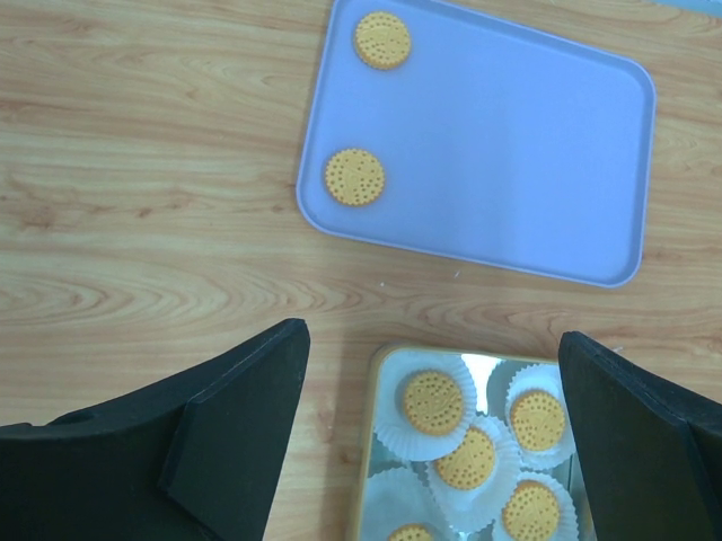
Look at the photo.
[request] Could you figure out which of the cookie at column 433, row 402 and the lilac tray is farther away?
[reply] The lilac tray, by depth.
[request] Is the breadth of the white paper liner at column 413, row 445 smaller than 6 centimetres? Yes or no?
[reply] no
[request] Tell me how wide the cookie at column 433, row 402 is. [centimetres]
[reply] It measures about 4.8 centimetres.
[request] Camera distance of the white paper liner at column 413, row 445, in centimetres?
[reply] It's 36.4 centimetres away.
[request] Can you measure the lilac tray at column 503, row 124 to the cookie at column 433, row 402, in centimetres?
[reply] I'd say 24.9 centimetres.
